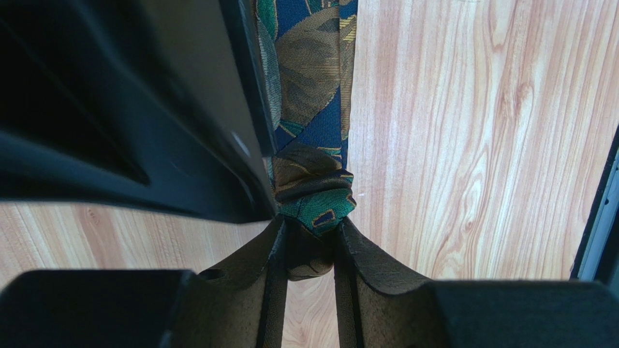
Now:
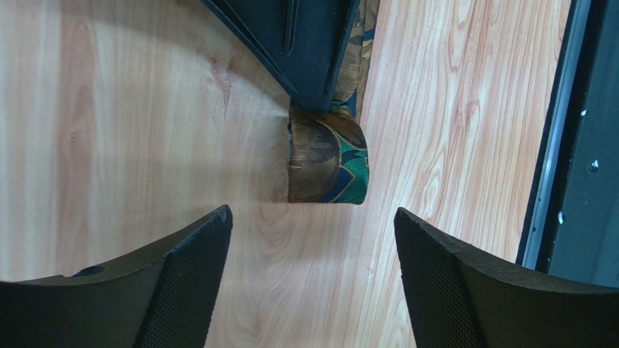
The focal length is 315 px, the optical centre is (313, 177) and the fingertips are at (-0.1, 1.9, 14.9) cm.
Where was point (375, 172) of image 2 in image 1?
[404, 189]
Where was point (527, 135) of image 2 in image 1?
[602, 108]
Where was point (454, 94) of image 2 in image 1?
[498, 80]
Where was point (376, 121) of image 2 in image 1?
[400, 134]
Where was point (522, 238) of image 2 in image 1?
[588, 224]
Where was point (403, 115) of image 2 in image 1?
[431, 120]
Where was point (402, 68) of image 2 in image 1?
[426, 64]
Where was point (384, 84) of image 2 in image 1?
[404, 89]
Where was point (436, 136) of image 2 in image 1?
[476, 135]
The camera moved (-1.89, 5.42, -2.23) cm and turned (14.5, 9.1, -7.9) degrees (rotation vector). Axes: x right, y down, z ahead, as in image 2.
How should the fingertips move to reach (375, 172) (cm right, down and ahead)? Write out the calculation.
Same point in image 1: (404, 189)
Lens distortion: small
With the camera's turn undone = (404, 189) rotated by (-14.5, -9.1, 7.9) degrees = (347, 279)
Disparity in y = 279 - 172 = 107 px
Pixels from centre = 279 - 177 = 102 px
Depth = (focal length * move down - pixels from centre * move ahead) / disparity = (315 * 5.42 - 102 * (-2.23)) / 107 = (1707.3 - (-227.46)) / 107 = 1934.76 / 107 = 18.1 cm
Right of the camera = (x - centre x) * depth / focal length = (375 - 313) * 18.1 / 315 = 3.6 cm
Down from the camera = (y - centre y) * depth / focal length = (172 - 177) * 18.1 / 315 = -0.3 cm
From the fingertips = (right, down, depth) - fingertips = (3.6, -0.3, 18.1) - (-0.1, 1.9, 14.9) = (3.7, -2.2, 3.2) cm
Between the fingers? no
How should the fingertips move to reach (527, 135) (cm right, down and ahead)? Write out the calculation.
Same point in image 1: (602, 108)
Lens distortion: small
With the camera's turn undone = (602, 108) rotated by (-14.5, -9.1, 7.9) degrees = (520, 224)
Disparity in y = 224 - 135 = 89 px
Pixels from centre = 224 - 177 = 47 px
Depth = (focal length * move down - pixels from centre * move ahead) / disparity = (315 * 5.42 - 47 * (-2.23)) / 89 = (1707.3 - (-104.81)) / 89 = 1812.11 / 89 = 20.4 cm
Right of the camera = (x - centre x) * depth / focal length = (527 - 313) * 20.4 / 315 = 13.9 cm
Down from the camera = (y - centre y) * depth / focal length = (135 - 177) * 20.4 / 315 = -2.7 cm
From the fingertips = (right, down, depth) - fingertips = (13.9, -2.7, 20.4) - (-0.1, 1.9, 14.9) = (14.0, -4.6, 5.5) cm
Between the fingers? no
